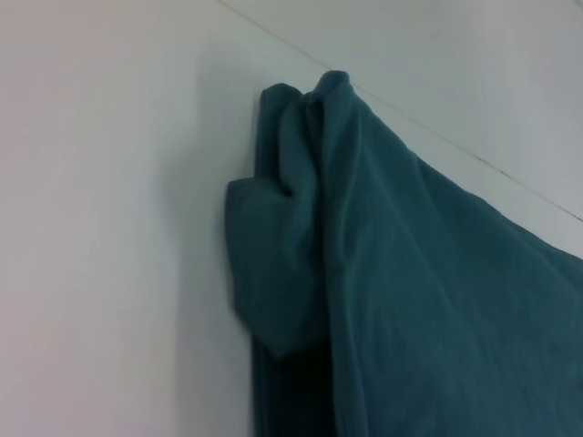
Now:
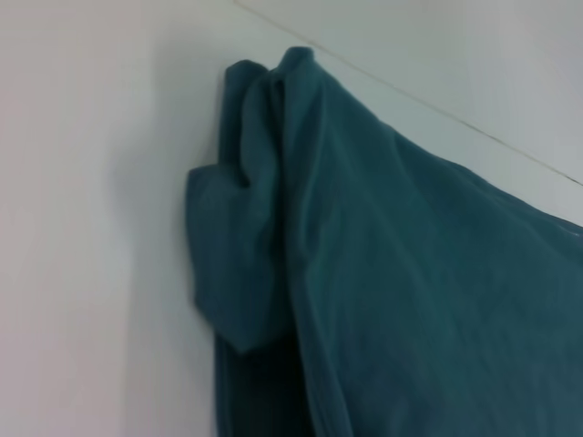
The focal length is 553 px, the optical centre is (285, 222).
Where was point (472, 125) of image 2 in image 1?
[483, 159]
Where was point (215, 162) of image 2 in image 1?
[252, 176]
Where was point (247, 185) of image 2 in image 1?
[289, 194]
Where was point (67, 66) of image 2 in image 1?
[120, 79]
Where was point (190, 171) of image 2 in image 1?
[230, 183]
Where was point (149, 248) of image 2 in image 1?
[193, 252]
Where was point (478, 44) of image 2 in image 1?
[486, 85]
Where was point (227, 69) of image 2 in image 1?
[263, 91]
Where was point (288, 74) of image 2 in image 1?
[327, 95]
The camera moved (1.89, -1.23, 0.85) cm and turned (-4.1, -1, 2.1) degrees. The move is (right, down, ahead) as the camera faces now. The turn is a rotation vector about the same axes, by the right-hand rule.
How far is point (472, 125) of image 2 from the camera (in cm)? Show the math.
Match in image 1: (483, 159)
Lens distortion: small
Without the rotation = (483, 159) rotated by (4.1, 1, -2.1) degrees = (493, 110)
Parallax in x = 493 - 472 = 21 px
Pixels from centre = 493 - 285 = 208 px
Depth = (focal length * move right - pixels from centre * move ahead) / parallax = (553 * 1.89 - 208 * 0.85) / 21 = (1045.17 - 176.8) / 21 = 868.37 / 21 = 41.4 cm
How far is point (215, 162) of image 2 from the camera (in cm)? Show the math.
Match in image 1: (252, 176)
Lens distortion: small
Without the rotation = (252, 176) rotated by (4.1, 1, -2.1) degrees = (259, 137)
Parallax in x = 259 - 215 = 44 px
Pixels from centre = 259 - 285 = -26 px
Depth = (focal length * move right - pixels from centre * move ahead) / parallax = (553 * 1.89 - (-26) * 0.85) / 44 = (1045.17 - (-22.1)) / 44 = 1067.27 / 44 = 24.3 cm
